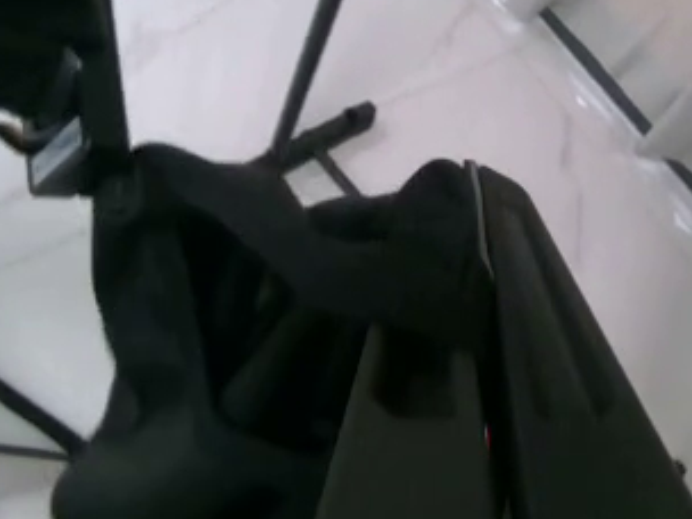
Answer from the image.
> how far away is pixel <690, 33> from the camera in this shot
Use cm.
approximately 124 centimetres
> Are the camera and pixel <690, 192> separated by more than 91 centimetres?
yes
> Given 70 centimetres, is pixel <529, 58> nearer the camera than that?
no
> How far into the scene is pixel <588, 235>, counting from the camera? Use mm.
approximately 1243 millimetres
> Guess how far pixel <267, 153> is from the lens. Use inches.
approximately 43 inches
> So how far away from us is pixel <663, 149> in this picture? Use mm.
approximately 1321 millimetres
